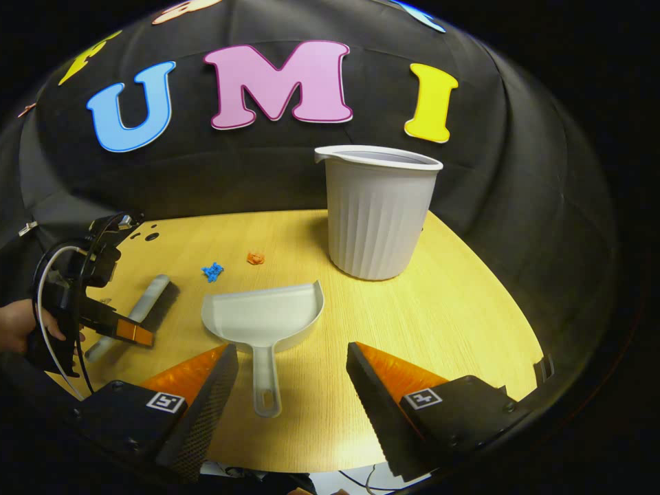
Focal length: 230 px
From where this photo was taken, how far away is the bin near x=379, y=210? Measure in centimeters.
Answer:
32.7
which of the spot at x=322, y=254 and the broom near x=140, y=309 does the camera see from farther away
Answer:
spot at x=322, y=254
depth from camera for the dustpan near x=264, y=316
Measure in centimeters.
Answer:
33.3
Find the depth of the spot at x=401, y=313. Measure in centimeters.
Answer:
36.0
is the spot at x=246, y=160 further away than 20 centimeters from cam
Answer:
Yes
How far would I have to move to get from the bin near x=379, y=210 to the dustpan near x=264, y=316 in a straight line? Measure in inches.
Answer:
10.4
